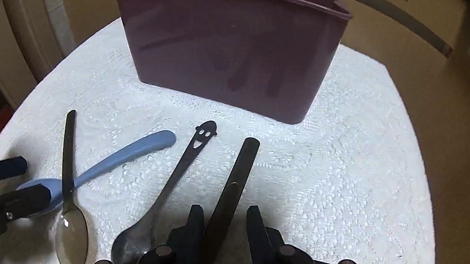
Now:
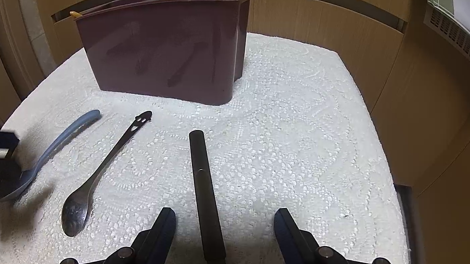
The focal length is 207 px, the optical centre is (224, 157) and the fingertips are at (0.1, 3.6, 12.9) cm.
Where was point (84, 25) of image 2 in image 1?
[127, 2]
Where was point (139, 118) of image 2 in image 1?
[201, 129]
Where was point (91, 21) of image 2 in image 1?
out of view
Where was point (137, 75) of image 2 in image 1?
[193, 72]
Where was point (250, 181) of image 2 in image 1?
[331, 223]
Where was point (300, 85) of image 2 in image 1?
[364, 108]
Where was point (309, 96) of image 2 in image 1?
[373, 123]
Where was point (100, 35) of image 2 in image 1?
[147, 17]
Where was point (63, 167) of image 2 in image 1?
[102, 186]
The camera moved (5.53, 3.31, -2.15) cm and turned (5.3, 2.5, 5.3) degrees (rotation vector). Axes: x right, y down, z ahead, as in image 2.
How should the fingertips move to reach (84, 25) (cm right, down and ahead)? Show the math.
Match in image 1: (127, 2)
Lens distortion: too large to triangulate
Depth ≈ 14.7 cm
Right of the camera ≈ -14.8 cm
Down from the camera ≈ -13.9 cm
From the fingertips = (right, down, depth) − fingertips = (-14.8, -13.9, 14.7) − (0.1, 3.6, 12.9) = (-14.9, -17.5, 1.8) cm
Would closing now pinch that exact spot? no
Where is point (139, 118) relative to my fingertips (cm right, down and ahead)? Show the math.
Match in image 1: (201, 129)
Lens distortion: too large to triangulate
Depth ≈ 18.6 cm
Right of the camera ≈ -8.2 cm
Down from the camera ≈ -3.8 cm
From the fingertips = (right, down, depth) − fingertips = (-8.2, -3.8, 18.6) − (0.1, 3.6, 12.9) = (-8.3, -7.4, 5.7) cm
Would closing now pinch that exact spot? no
